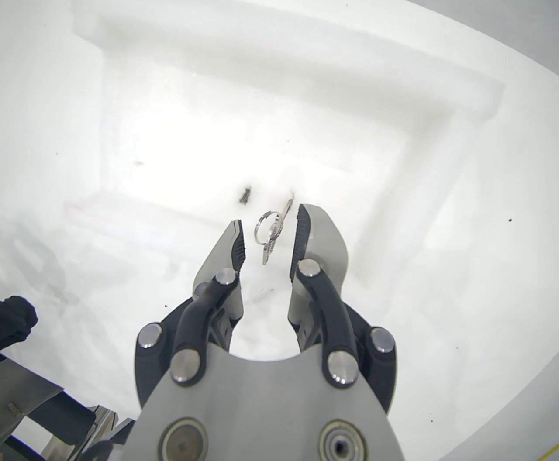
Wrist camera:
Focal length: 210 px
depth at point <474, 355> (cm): 20
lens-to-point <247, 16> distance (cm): 14
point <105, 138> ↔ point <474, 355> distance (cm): 44
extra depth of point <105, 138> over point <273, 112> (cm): 3
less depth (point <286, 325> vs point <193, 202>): point <193, 202>
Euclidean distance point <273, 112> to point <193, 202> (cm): 10
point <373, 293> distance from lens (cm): 20
